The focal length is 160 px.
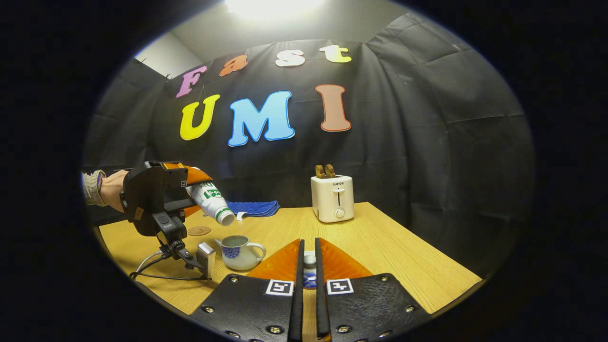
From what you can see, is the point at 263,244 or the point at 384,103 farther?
the point at 384,103

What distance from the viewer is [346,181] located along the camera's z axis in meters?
0.474

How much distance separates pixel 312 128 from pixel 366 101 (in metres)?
0.366

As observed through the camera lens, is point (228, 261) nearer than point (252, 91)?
Yes

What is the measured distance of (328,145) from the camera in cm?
73.1

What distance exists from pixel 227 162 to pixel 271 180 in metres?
0.281

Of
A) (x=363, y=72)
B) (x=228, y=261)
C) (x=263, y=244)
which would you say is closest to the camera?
(x=228, y=261)

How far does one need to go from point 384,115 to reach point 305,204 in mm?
662

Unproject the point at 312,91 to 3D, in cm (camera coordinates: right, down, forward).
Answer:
(3.9, -51.7, 72.1)

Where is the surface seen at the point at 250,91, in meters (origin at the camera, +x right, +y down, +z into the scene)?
(-0.333, -0.567, 0.738)

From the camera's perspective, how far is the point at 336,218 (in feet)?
1.552

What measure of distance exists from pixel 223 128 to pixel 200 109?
0.984ft

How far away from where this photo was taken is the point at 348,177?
1.597ft

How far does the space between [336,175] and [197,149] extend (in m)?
0.825

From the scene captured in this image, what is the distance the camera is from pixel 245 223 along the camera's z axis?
1.702 feet

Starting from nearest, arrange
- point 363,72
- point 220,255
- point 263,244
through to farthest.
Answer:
point 220,255
point 263,244
point 363,72

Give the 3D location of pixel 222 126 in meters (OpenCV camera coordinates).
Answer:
(-0.485, -0.321, 0.744)

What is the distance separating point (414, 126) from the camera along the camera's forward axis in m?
0.534

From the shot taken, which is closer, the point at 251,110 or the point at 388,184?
the point at 388,184

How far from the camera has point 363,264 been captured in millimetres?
219

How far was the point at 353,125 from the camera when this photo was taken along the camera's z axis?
719 mm

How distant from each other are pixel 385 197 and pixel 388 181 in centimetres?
8.8

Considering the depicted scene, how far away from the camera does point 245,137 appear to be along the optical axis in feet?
2.414
